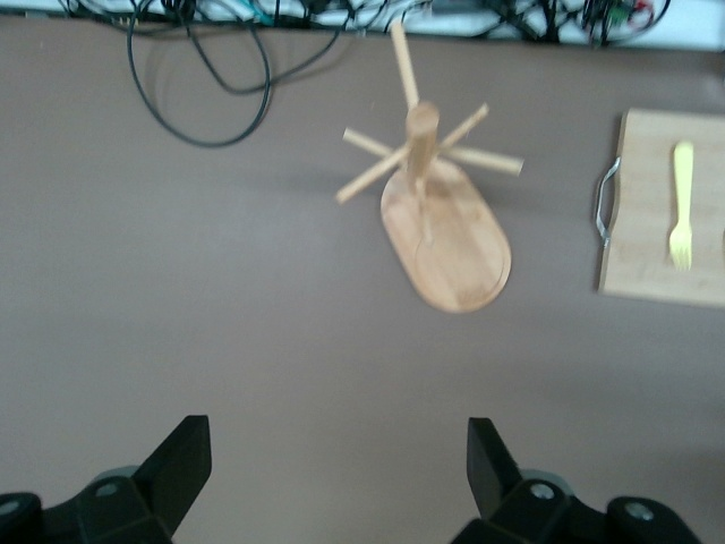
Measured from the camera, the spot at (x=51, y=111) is 664 mm away.
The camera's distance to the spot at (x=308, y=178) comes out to 628 mm.
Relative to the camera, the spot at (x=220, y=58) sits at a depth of 637 mm.
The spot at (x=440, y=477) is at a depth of 616 mm.
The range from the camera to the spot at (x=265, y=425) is 640 mm.
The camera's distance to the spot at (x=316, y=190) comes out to 627 mm.
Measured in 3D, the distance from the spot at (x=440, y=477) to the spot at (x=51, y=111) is 794 mm.
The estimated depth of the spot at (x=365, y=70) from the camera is 617 mm.
